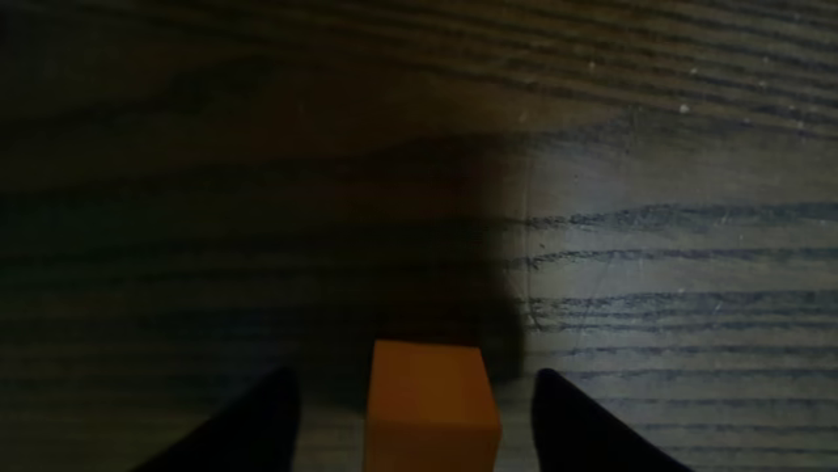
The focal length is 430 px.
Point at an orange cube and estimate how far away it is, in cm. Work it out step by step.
Location: (432, 411)
Edge pixels: (368, 406), (495, 406)
Size in the image = 495 - 368 = 127 px
Physical size: about 2.3 cm
Distance from the camera = focal length * physical size / size in the image = 430 * 2.3 / 127 = 7.8 cm
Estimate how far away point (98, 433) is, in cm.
10.5
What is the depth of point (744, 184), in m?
0.09
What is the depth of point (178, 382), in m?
0.10
